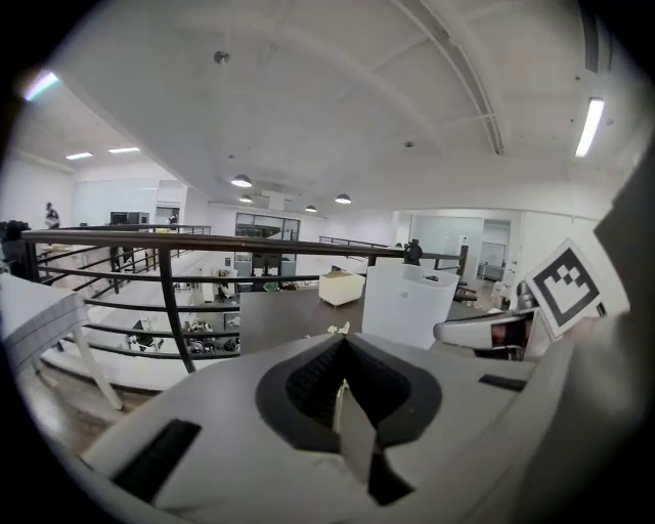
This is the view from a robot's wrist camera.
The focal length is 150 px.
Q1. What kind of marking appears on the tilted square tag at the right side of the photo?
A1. The tag bears a black and white pattern of blocky squares.

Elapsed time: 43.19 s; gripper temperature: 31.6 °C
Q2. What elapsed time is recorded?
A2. 43.19 s

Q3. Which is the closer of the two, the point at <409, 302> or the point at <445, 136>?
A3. point at <409, 302>

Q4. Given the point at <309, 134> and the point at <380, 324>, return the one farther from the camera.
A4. point at <309, 134>

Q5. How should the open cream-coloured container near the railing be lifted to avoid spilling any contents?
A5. Keep it upright and level.

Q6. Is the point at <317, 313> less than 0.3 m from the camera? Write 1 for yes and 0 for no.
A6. 0

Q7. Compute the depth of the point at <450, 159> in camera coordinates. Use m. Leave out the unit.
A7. 2.97

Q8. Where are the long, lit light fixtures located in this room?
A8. On the ceiling.

